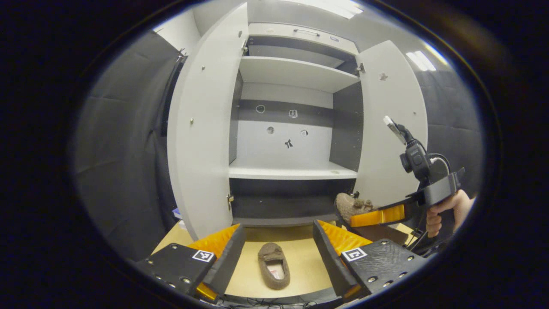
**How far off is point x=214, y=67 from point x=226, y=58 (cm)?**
8.3 cm

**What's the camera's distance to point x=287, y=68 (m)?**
0.439 m

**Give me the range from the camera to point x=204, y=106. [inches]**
7.4 in

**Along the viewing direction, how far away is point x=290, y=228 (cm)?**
55.5 cm

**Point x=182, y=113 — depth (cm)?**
12.7 cm

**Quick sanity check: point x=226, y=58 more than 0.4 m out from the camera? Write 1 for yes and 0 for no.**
0

